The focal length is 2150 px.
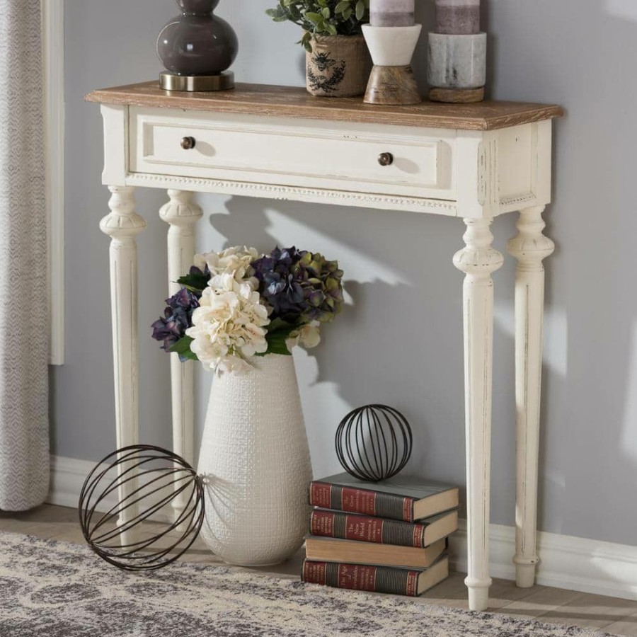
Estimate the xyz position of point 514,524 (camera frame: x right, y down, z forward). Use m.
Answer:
(0.40, 0.42, 4.38)

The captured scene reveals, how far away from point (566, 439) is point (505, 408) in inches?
5.8

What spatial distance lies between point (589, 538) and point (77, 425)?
144 centimetres

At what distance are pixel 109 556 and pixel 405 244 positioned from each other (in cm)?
93

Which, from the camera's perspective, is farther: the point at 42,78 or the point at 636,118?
the point at 42,78

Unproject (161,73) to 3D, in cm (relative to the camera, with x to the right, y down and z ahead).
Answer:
(-32, -49, 431)

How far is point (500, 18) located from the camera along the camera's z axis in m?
4.09

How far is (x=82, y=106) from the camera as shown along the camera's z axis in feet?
15.9

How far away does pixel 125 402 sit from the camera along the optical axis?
4523 mm

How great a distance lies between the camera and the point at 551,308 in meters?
4.19

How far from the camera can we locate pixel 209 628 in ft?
12.8

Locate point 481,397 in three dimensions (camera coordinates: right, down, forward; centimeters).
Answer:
(29, 14, 388)

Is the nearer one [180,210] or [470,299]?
[470,299]

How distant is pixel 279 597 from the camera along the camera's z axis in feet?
13.6

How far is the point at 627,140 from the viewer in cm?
398

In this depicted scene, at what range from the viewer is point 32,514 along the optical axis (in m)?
5.05

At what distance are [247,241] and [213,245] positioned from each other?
0.10 metres

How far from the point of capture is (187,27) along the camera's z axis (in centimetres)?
422

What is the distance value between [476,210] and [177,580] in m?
1.07

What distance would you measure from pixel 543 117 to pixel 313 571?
1025mm
